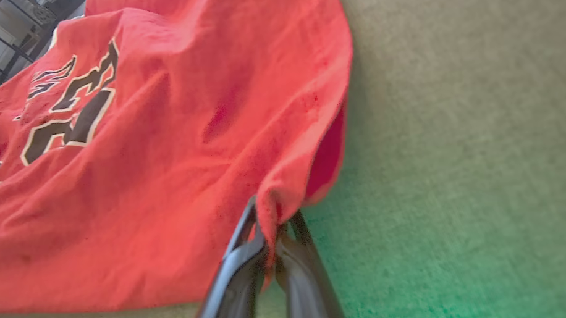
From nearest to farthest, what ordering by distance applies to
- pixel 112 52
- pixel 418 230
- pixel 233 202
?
1. pixel 418 230
2. pixel 233 202
3. pixel 112 52

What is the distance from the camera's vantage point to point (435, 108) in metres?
0.108

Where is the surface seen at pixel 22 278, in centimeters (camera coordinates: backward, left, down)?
(-14.6, 13.1, 6.0)

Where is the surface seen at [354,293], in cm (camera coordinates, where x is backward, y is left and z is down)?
(-9.9, -2.2, 4.2)

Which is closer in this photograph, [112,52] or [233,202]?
[233,202]

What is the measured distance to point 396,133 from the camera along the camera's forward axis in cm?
11.1

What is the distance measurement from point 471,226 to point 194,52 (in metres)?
0.133

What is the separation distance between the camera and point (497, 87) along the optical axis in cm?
10.2

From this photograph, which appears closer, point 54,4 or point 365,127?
point 365,127

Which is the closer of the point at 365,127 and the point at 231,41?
the point at 365,127

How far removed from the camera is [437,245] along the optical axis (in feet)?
0.310

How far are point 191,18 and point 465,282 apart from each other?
16.7 cm

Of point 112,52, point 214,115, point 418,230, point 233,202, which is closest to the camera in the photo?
point 418,230

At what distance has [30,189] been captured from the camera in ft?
0.539

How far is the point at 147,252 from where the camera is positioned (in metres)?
0.130

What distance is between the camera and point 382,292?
0.097 metres

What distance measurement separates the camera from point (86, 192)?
0.146 metres

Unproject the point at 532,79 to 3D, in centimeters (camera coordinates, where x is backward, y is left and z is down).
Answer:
(-9.8, -7.8, -2.5)

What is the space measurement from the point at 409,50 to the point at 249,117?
69mm

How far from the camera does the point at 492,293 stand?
0.280 feet

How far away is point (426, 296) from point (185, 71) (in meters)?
0.132

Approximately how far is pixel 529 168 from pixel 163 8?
208 mm

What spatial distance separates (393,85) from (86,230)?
15.3 cm
